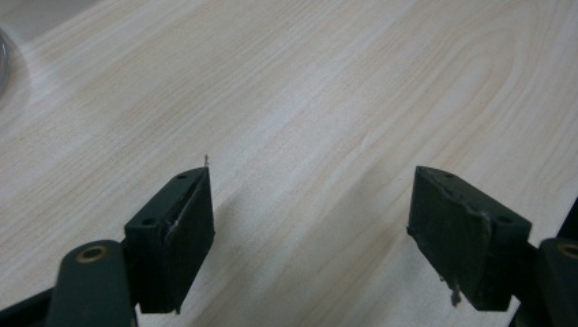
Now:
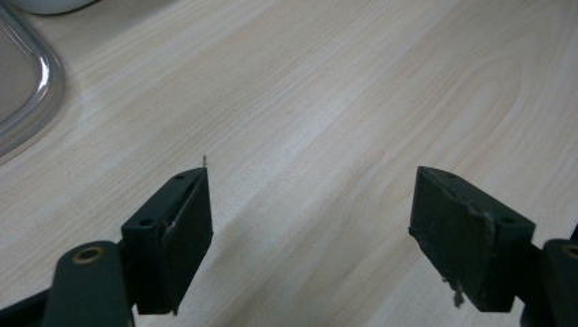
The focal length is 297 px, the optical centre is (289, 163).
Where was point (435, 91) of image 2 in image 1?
[421, 69]
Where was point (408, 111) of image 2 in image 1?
[391, 90]
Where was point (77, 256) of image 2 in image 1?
on the gripper
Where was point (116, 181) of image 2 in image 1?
[68, 173]
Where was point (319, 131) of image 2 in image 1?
[293, 114]
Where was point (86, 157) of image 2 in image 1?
[34, 147]
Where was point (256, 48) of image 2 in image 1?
[226, 23]
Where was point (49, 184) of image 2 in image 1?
out of view
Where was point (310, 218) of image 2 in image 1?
[281, 210]
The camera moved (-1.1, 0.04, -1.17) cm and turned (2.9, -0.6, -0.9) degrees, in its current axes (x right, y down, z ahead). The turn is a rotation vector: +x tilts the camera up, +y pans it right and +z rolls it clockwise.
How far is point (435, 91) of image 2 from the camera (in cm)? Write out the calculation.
In image 1: (421, 69)
Lens distortion: small
With the camera's turn undone = (421, 69) rotated by (-2.9, 0.6, 0.9) degrees = (424, 87)
Shift in x = 424 - 435 = -11 px
Pixels from centre = 424 - 289 = 135 px
Depth = (focal length * move right - pixels from centre * move ahead) / shift = (297 * (-1.1) - 135 * (-1.17)) / (-11) = (-326.7 - (-157.95)) / (-11) = -168.75 / (-11) = 15.3 cm
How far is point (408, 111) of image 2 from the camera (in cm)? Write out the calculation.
In image 1: (391, 90)
Lens distortion: small
With the camera's turn undone = (391, 90) rotated by (-2.9, 0.6, 0.9) degrees = (394, 107)
Shift in x = 394 - 408 = -14 px
Pixels from centre = 394 - 289 = 105 px
Depth = (focal length * move right - pixels from centre * move ahead) / shift = (297 * (-1.1) - 105 * (-1.17)) / (-14) = (-326.7 - (-122.85)) / (-14) = -203.85 / (-14) = 14.6 cm
